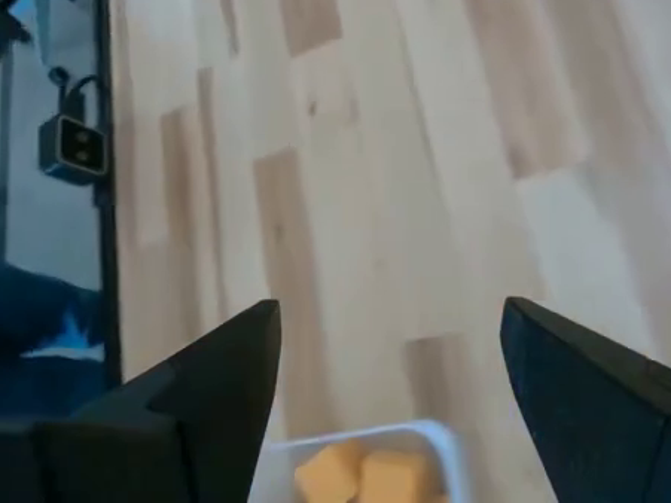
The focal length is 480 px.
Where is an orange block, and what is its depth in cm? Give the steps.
Pixel: (328, 475)
Endpoints: (296, 469), (359, 472)
Size in pixels = √((359 - 296)² + (472 - 469)²) = 63 px
Physical size ≈ 3.5 cm
Distance from the camera = focal length × physical size / size in pixels = 480 × 3.5 / 63 = 26.7 cm
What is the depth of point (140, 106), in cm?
43.0
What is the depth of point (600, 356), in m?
0.075
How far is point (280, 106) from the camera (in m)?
0.368
